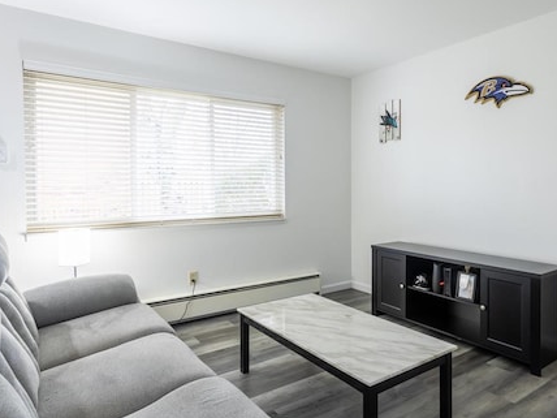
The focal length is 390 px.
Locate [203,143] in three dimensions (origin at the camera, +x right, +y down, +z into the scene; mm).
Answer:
(-673, -605, 3671)

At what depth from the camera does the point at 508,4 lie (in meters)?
2.53

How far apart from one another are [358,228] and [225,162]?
175cm

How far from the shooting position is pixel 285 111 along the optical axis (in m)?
4.04

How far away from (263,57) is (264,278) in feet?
7.19

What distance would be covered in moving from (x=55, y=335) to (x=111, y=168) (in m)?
1.48

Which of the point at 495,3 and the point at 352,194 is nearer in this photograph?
the point at 495,3

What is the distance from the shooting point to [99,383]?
5.48 feet

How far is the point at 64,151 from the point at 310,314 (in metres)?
2.23

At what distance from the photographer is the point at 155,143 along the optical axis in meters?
3.46

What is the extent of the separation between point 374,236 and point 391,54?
1.92m

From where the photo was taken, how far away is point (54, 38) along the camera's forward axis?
3.04m

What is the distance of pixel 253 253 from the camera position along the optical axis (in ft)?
13.0

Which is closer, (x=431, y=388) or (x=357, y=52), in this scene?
(x=431, y=388)

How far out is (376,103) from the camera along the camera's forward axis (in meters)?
4.17

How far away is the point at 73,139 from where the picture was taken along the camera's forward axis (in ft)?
10.4

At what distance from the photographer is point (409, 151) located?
3822 millimetres

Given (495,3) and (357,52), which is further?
(357,52)

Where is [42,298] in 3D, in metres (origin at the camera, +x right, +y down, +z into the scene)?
(-1.35, 0.52, 2.42)

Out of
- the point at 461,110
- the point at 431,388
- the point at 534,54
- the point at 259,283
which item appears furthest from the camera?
the point at 259,283

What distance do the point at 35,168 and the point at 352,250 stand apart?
318 centimetres

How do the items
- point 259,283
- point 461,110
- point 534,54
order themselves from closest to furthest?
point 534,54
point 461,110
point 259,283

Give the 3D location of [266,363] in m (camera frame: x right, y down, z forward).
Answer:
(-0.07, 1.07, 2.73)
